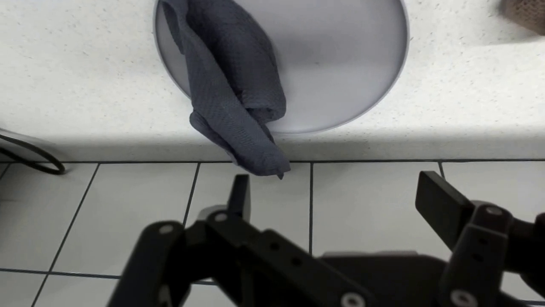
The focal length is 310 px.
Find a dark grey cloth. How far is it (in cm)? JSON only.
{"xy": [222, 41], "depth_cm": 30.4}
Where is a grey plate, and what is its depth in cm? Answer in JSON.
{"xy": [339, 39], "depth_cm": 32.4}
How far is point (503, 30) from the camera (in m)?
0.305
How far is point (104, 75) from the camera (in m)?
0.401
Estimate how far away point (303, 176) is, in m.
0.518
